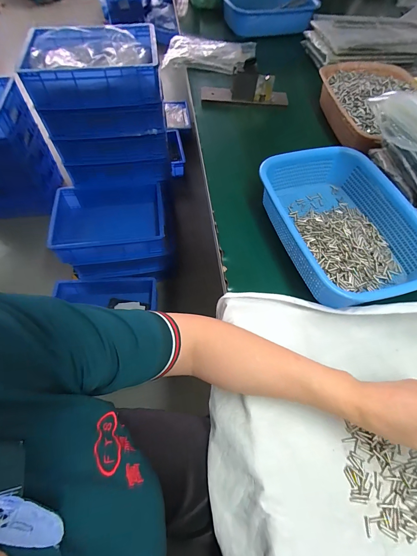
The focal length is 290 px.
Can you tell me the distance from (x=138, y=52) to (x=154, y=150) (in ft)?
0.97

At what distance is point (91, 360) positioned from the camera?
9.33 inches

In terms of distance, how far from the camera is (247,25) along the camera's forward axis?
878 millimetres

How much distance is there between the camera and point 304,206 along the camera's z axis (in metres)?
0.53

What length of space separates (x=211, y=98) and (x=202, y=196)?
0.82 meters

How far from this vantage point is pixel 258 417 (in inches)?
13.55

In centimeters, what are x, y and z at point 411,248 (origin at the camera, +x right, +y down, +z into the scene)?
(32.1, -4.7, 45.2)

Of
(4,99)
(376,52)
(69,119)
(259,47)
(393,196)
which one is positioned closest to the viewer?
(393,196)

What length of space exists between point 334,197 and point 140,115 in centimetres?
74.8

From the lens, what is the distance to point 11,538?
0.14 m

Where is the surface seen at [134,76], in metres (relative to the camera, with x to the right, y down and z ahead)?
(-0.228, -0.622, 0.879)

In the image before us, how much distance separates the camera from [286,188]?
54.0cm

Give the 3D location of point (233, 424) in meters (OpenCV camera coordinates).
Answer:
(0.031, 0.181, 0.353)

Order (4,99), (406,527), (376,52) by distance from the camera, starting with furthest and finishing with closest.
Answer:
(4,99) → (376,52) → (406,527)

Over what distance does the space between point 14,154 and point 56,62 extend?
1.548 feet

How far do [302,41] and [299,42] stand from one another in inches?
1.40

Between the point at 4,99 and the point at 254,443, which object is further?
the point at 4,99

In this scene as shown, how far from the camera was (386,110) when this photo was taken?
424 millimetres

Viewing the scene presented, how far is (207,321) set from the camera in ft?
1.16

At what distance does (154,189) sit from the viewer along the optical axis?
46.85 inches

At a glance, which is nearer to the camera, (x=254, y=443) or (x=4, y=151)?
(x=254, y=443)

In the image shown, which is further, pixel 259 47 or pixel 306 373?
pixel 259 47

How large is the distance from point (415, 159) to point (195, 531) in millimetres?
600
